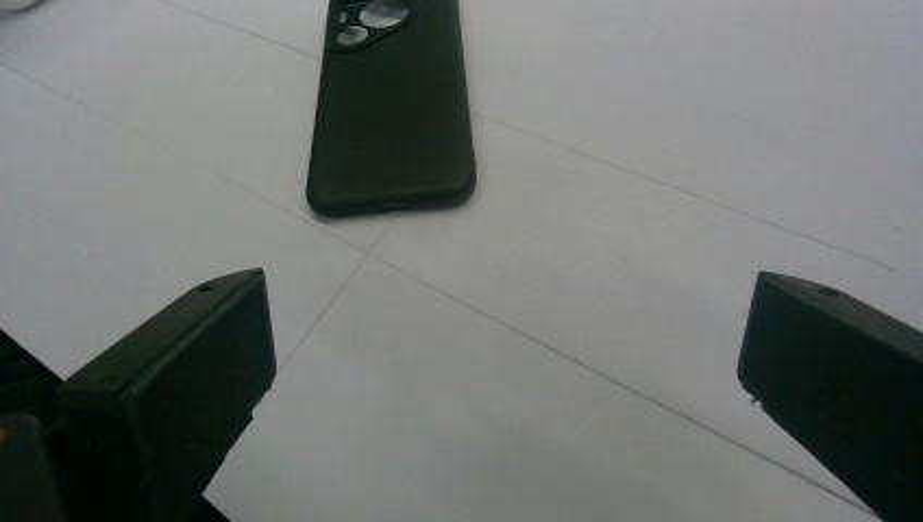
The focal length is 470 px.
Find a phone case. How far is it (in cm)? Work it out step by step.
Position in the image: (392, 151)
Edge pixels: (316, 108), (466, 108)
Size in pixels = 466 - 316 = 150 px
Physical size ≈ 7.6 cm
Distance = focal length · physical size / size in pixels = 470 · 7.6 / 150 = 23.8 cm
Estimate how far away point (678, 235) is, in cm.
19.8
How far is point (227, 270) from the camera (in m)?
0.21
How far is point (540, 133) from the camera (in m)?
0.23
